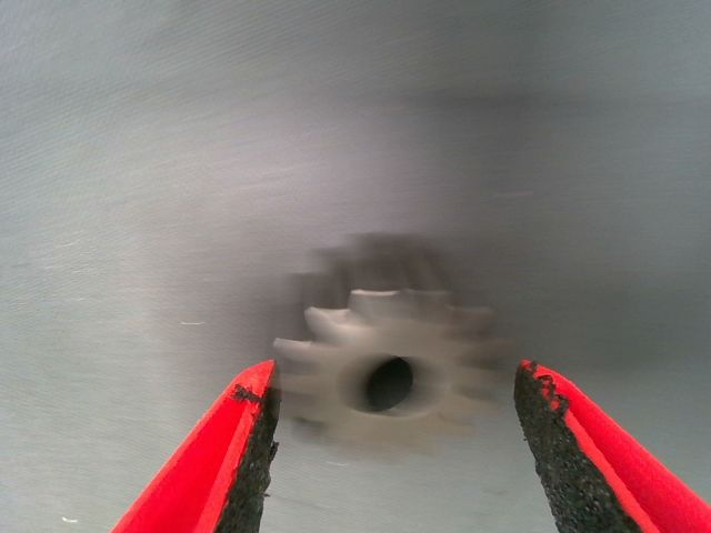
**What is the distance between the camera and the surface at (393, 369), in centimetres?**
8.4 centimetres

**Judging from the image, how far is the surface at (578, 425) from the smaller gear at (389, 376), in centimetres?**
3.4 centimetres

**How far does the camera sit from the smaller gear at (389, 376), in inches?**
3.3 inches

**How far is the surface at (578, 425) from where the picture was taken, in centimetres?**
7.1 centimetres

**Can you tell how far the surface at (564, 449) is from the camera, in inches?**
2.9 inches

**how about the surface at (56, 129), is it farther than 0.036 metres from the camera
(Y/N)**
Y

